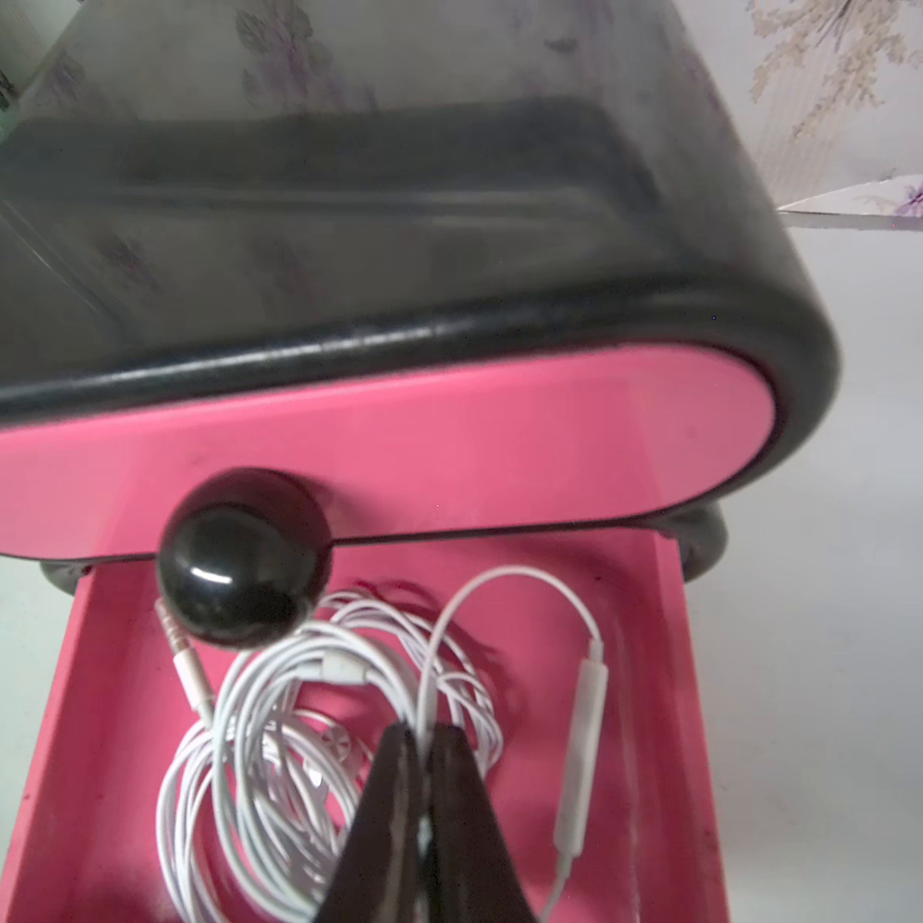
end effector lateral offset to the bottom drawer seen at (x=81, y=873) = left by 93 mm
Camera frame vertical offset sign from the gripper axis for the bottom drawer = down
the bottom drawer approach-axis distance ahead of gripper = 18 mm
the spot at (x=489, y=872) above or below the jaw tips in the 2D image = below
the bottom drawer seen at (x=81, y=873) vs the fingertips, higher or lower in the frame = lower
